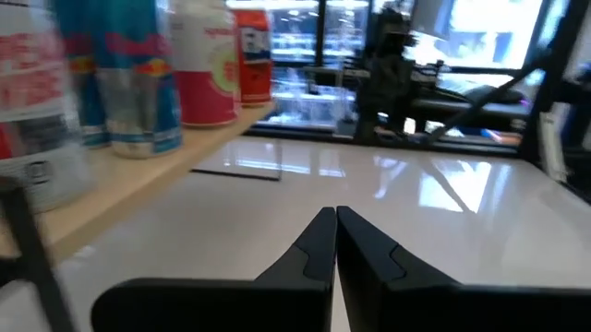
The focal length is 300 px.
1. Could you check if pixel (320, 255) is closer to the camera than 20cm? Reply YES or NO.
YES
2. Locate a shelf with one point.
(138, 184)
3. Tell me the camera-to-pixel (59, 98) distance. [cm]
14.2cm
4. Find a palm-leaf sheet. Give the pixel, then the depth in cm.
no palm-leaf sheet in this image
